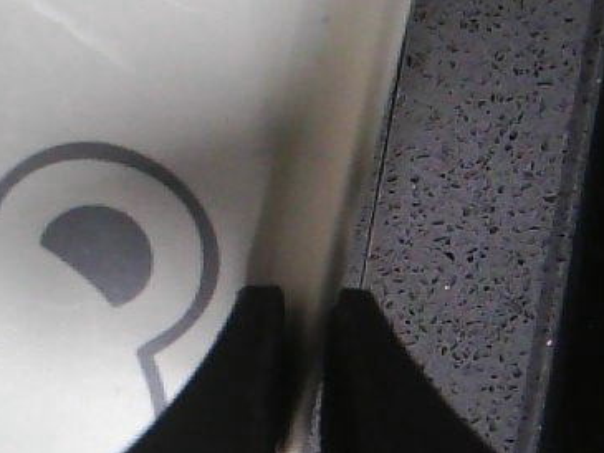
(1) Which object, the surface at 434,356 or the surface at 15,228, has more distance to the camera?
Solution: the surface at 434,356
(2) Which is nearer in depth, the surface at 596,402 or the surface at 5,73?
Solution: the surface at 5,73
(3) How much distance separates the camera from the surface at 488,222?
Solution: 0.244 metres
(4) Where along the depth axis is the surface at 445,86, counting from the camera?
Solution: 0.238 metres
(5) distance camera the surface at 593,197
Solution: 0.241 metres
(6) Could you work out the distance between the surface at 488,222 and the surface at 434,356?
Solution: 0.042 metres
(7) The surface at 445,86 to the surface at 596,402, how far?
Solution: 0.102 metres
